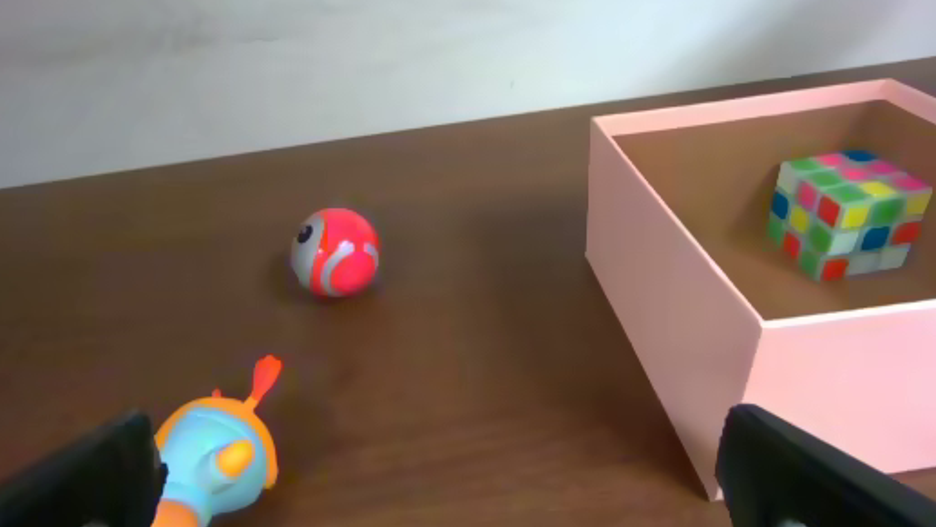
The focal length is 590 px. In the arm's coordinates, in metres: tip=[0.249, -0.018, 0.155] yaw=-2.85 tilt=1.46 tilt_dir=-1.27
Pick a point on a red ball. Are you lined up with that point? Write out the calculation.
Red ball: at (334, 252)
Where the gripper would land if it went straight down: below the image
Error right in the image: about -0.084 m
Error up in the image: about 0.248 m
Image right, in the arm's axes = (cos(yaw), sin(yaw)) = (cos(-2.85), sin(-2.85)) = (-0.958, -0.287)
Image up, in the arm's axes = (-sin(yaw), cos(yaw)) = (0.287, -0.958)
Move = error right * image right + error up * image up = -0.084 * (-0.958, -0.287) + 0.248 * (0.287, -0.958) = (0.152, -0.213) m
New position = tip + move = (0.249, -0.018) + (0.152, -0.213) = (0.401, -0.231) m
Distance to move = sqrt(0.152^2 + (-0.213)^2) = 0.262 m
Lined up (within 0.02 m)? 0.262 >= 0.02, so no
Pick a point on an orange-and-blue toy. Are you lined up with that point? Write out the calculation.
Orange-and-blue toy: at (218, 459)
Where the gripper would land if it went straight down: below the image
Error right in the image: about -0.108 m
Error up in the image: about 0.094 m
Image right, in the arm's axes = (cos(yaw), sin(yaw)) = (cos(-2.85), sin(-2.85)) = (-0.958, -0.287)
Image up, in the arm's axes = (-sin(yaw), cos(yaw)) = (0.287, -0.958)
Move = error right * image right + error up * image up = -0.108 * (-0.958, -0.287) + 0.094 * (0.287, -0.958) = (0.130, -0.059) m
New position = tip + move = (0.249, -0.018) + (0.130, -0.059) = (0.379, -0.077) m
Distance to move = sqrt(0.130^2 + (-0.059)^2) = 0.143 m
Lined up (within 0.02 m)? 0.143 >= 0.02, so no
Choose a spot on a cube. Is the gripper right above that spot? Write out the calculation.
Cube: at (851, 214)
Where the gripper would land if it went straight down: below the image
Error right in the image: about 0.221 m
Error up in the image: about 0.224 m
Image right, in the arm's axes = (cos(yaw), sin(yaw)) = (cos(-2.85), sin(-2.85)) = (-0.958, -0.287)
Image up, in the arm's axes = (-sin(yaw), cos(yaw)) = (0.287, -0.958)
Move = error right * image right + error up * image up = 0.221 * (-0.958, -0.287) + 0.224 * (0.287, -0.958) = (-0.147, -0.278) m
New position = tip + move = (0.249, -0.018) + (-0.147, -0.278) = (0.102, -0.296) m
Distance to move = sqrt((-0.147)^2 + (-0.278)^2) = 0.314 m
Lined up (within 0.02 m)? 0.314 >= 0.02, so no
